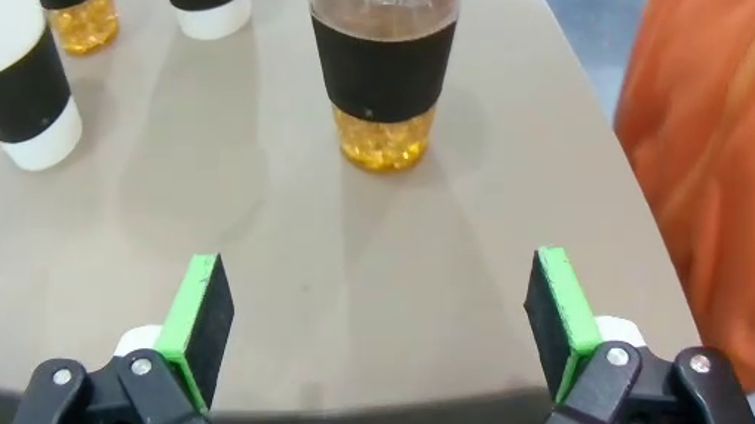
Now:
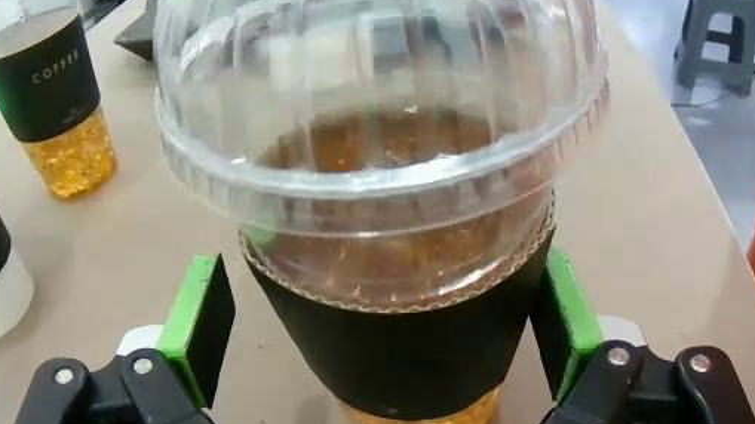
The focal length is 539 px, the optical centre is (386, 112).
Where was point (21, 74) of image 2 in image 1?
out of view
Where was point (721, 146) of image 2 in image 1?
[587, 16]
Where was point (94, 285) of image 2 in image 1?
[131, 108]
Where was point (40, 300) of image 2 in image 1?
[88, 128]
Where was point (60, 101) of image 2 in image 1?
out of view
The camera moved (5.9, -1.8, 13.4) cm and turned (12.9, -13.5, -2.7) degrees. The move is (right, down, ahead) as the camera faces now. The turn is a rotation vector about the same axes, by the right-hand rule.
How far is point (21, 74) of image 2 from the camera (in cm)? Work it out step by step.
In image 1: out of view, so can't triangulate
Depth ≈ 25.4 cm
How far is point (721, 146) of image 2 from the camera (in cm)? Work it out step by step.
In image 1: (587, 16)
Lens distortion: too large to triangulate
Depth ≈ 158.6 cm
